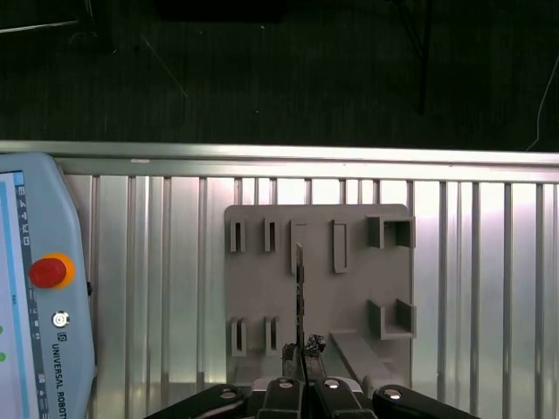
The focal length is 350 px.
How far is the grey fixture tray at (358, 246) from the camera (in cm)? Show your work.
True size ≈ 20.9 cm
Edge pixels: (226, 298), (410, 296)
Size in pixels = √((410 − 226)² + (298 − 296)²) = 184 px
Depth = focal length × true size / size in pixels = 350 × 20.9 / 184 = 39.8 cm
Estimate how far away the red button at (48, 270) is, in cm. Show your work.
True size ≈ 2.8 cm
Edge pixels: (48, 258), (48, 287)
Size in pixels = 287 − 258 = 29 px
Depth = focal length × true size / size in pixels = 350 × 2.8 / 29 = 33.8 cm
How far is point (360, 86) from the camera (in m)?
1.216
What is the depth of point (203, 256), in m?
0.386
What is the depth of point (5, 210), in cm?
34.5
